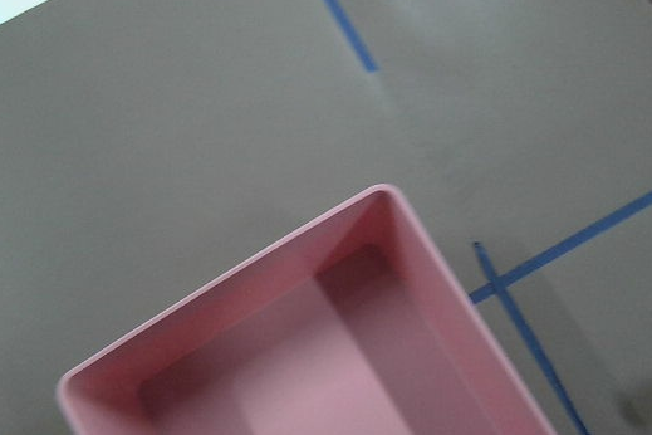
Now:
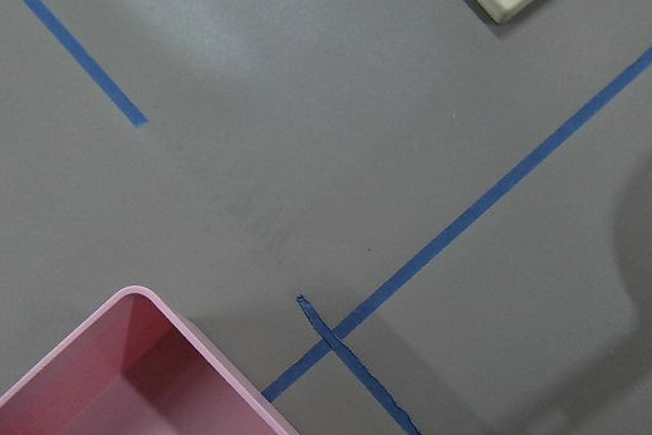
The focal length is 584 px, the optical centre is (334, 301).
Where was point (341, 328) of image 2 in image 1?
[506, 277]
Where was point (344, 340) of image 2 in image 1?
[508, 287]
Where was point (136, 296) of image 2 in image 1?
[382, 194]
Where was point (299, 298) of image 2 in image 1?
[476, 244]
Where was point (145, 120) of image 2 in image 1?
[376, 68]
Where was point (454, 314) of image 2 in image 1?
[608, 287]
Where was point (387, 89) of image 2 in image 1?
[585, 83]
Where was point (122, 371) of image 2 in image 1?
[314, 273]
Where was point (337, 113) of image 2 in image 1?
[538, 95]
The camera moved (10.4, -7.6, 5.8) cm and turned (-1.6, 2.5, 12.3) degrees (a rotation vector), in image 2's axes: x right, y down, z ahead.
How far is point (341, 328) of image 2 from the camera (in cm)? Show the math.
In image 1: (506, 277)
Lens distortion: small
Without the rotation = (506, 277) rotated by (1.6, -2.5, -12.3) degrees = (469, 228)
Parallax in x = 469 - 341 = 128 px
Pixels from centre = 469 - 334 = 135 px
Depth = (focal length * move right - pixels from centre * move ahead) / parallax = (584 * 10.4 - 135 * 5.8) / 128 = (6073.6 - 783) / 128 = 5290.6 / 128 = 41.3 cm
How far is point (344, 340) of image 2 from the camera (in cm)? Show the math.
In image 1: (508, 287)
Lens distortion: small
Without the rotation = (508, 287) rotated by (1.6, -2.5, -12.3) degrees = (472, 237)
Parallax in x = 472 - 344 = 128 px
Pixels from centre = 472 - 334 = 138 px
Depth = (focal length * move right - pixels from centre * move ahead) / parallax = (584 * 10.4 - 138 * 5.8) / 128 = (6073.6 - 800.4) / 128 = 5273.2 / 128 = 41.2 cm
